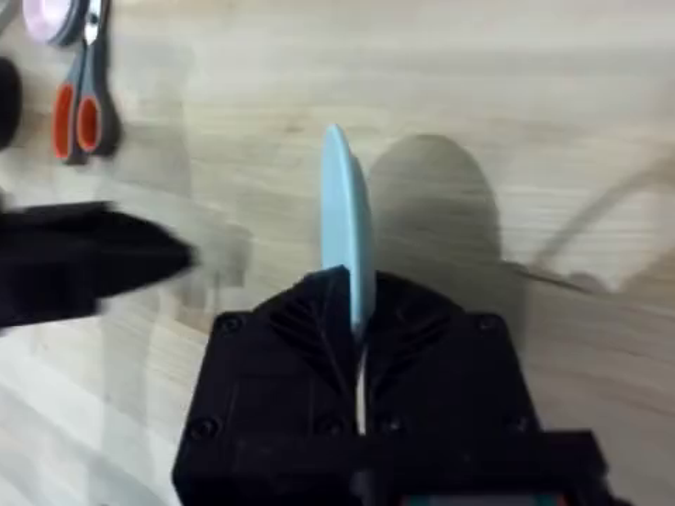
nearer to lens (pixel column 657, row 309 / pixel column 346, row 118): pixel column 657, row 309
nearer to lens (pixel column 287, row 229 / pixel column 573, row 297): pixel column 573, row 297
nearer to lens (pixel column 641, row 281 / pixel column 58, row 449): pixel column 641, row 281
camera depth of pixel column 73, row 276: 0.253 metres
